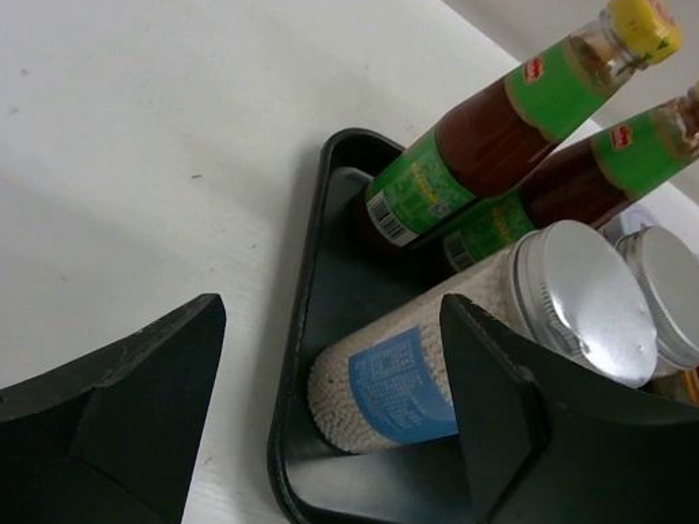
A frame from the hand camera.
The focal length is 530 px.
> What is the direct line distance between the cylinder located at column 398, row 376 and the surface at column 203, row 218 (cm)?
13.5
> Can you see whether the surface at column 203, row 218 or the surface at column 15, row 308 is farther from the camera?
surface at column 203, row 218
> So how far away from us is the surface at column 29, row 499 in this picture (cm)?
6.3
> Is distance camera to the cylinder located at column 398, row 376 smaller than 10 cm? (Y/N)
N
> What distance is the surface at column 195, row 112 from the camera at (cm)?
29.9
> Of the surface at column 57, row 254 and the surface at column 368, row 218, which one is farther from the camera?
surface at column 368, row 218
